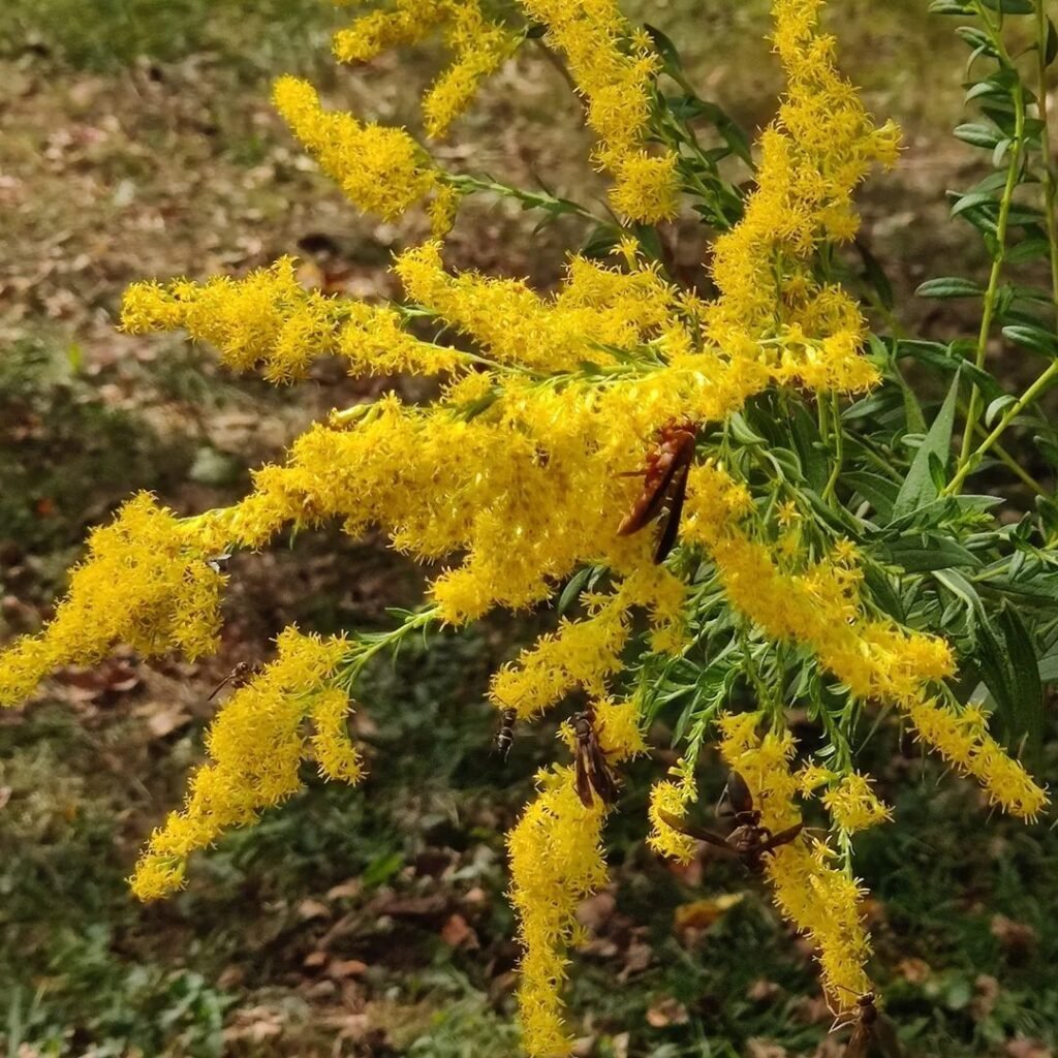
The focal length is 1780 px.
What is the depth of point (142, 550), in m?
0.306
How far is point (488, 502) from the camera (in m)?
0.274
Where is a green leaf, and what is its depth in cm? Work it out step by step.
Position in the image: (1022, 678)
Endpoints: (1008, 603), (1033, 748)
Size in pixels = √((1033 - 1008)² + (748 - 603)²) = 147 px
Physical size ≈ 2.9 cm
Distance = focal length × physical size / size in pixels = 1780 × 2.9 / 147 = 35.1 cm
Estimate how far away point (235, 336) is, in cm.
31.3
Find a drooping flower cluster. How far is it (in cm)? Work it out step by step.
Position in the image: (850, 638)
Endpoints: (689, 495), (1041, 806)
Size in pixels = √((1041 - 689)² + (806 - 495)²) = 470 px
Physical size ≈ 7.3 cm
Distance = focal length × physical size / size in pixels = 1780 × 7.3 / 470 = 27.6 cm
